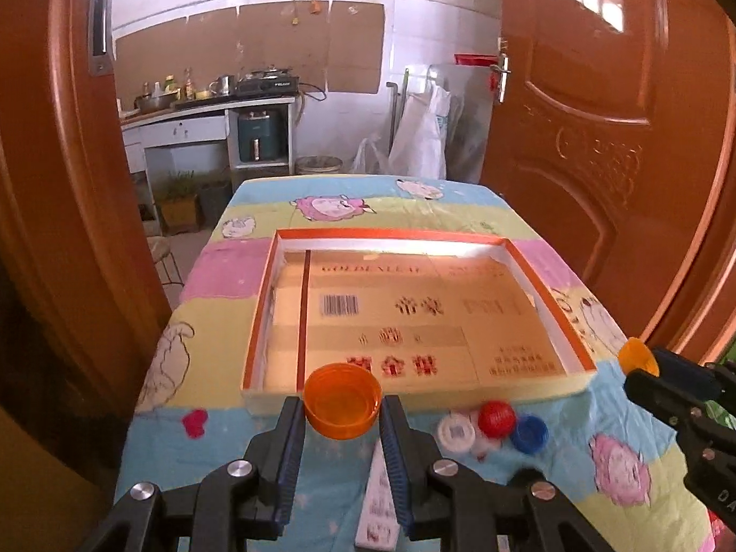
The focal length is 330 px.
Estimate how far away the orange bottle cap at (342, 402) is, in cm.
12.5
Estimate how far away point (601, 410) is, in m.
0.230
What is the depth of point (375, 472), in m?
0.194
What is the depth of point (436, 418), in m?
0.231
